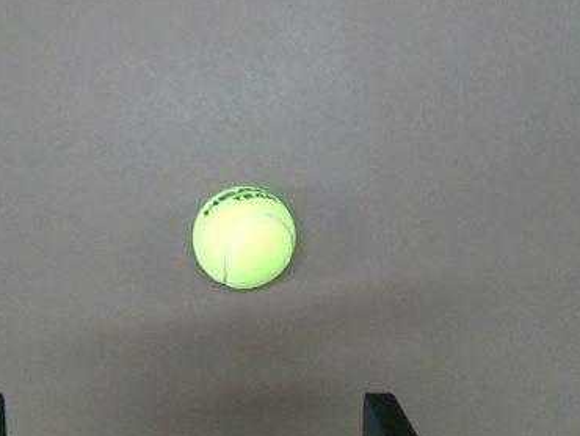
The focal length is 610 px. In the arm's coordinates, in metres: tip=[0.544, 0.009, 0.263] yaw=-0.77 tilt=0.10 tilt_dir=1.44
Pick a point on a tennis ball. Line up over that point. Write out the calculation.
Tennis ball: at (245, 229)
Spot straight below the gripper: (228, 270)
Error right in the image ≈ 0.011 m
Error up in the image ≈ 0.026 m
Image right, in the arm's axes = (cos(yaw), sin(yaw)) = (cos(-0.77), sin(-0.77)) = (0.718, -0.696)
Image up, in the arm's axes = (-sin(yaw), cos(yaw)) = (0.696, 0.718)
Move = error right × image right + error up × image up = 0.011 × (0.718, -0.696) + 0.026 × (0.696, 0.718) = (0.026, 0.011) m
Goal = tip + move = (0.544, 0.009) + (0.026, 0.011) = (0.570, 0.020) m
Distance to move = √(0.026² + 0.011²) = 0.028 m
Lined up before moving (within 0.02 m)? 0.028 ≥ 0.02, so no
